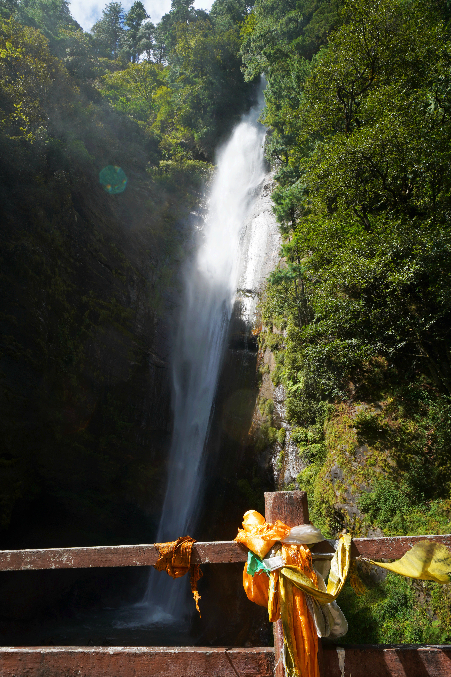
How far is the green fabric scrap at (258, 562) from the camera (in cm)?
235.9
